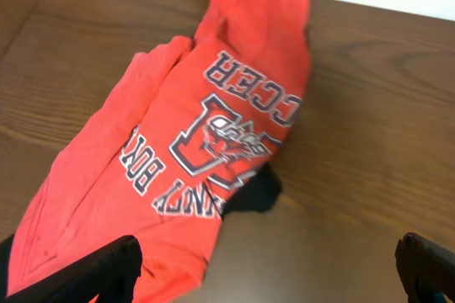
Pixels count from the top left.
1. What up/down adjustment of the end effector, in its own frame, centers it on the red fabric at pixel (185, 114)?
39 millimetres down
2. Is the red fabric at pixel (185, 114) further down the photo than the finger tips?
No
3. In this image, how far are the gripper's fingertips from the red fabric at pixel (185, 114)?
About 291 millimetres
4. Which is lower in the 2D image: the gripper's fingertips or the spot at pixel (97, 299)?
The spot at pixel (97, 299)
